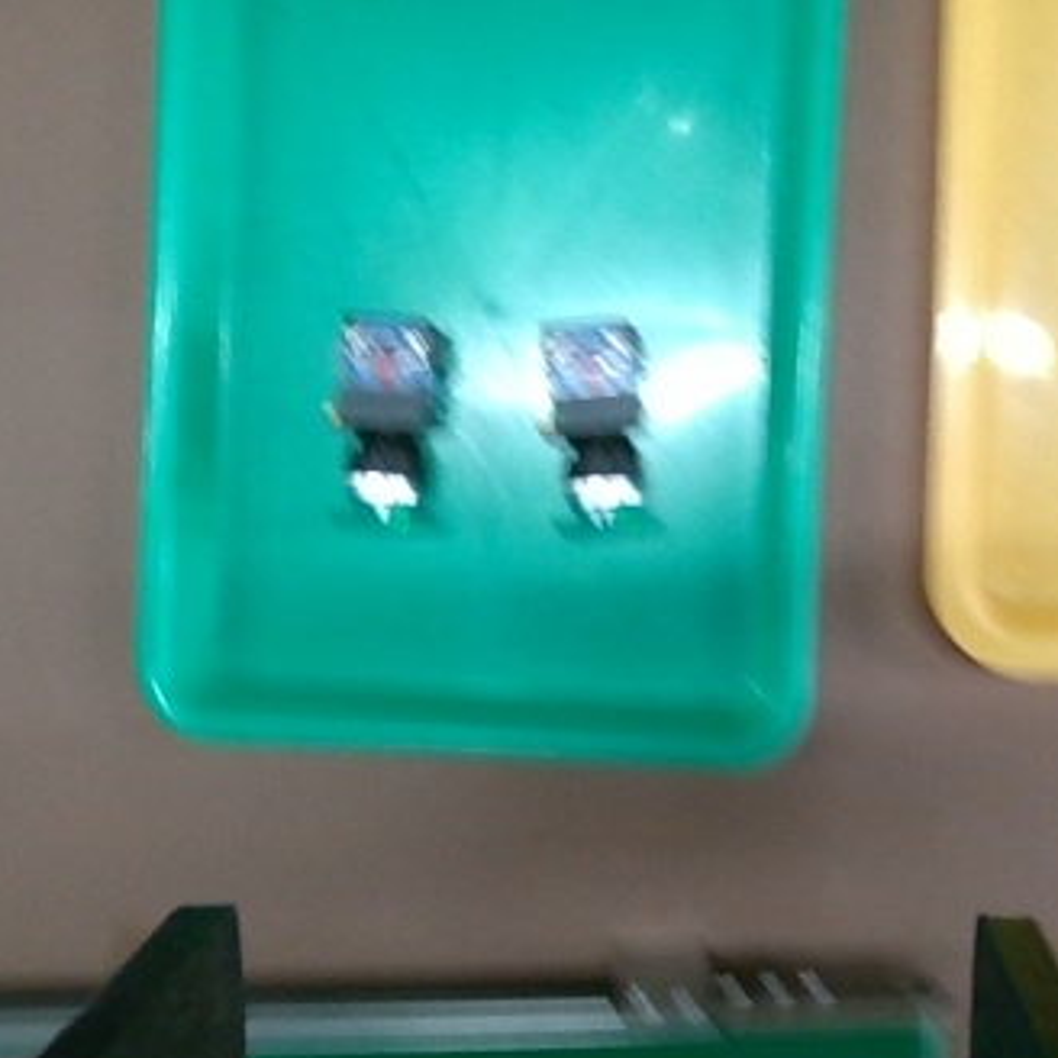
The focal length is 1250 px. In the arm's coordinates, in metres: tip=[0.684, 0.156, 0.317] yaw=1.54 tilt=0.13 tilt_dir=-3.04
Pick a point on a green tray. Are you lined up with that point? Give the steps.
Green tray: at (482, 91)
Where the gripper would land: (681, 654)
Error right in the image ≈ -0.075 m
Error up in the image ≈ 0.220 m
Image right, in the arm's axes = (cos(yaw), sin(yaw)) = (cos(1.54), sin(1.54)) = (0.031, 1.000)
Image up, in the arm's axes = (-sin(yaw), cos(yaw)) = (-1.000, 0.031)
Move = error right × image right + error up × image up = -0.075 × (0.031, 1.000) + 0.220 × (-1.000, 0.031) = (-0.222, -0.068) m
New position = tip + move = (0.684, 0.156) + (-0.222, -0.068) = (0.462, 0.088) m
Length of the move = √((-0.222)² + (-0.068)²) = 0.232 m
Lined up (within 0.02 m)? 0.232 ≥ 0.02, so no
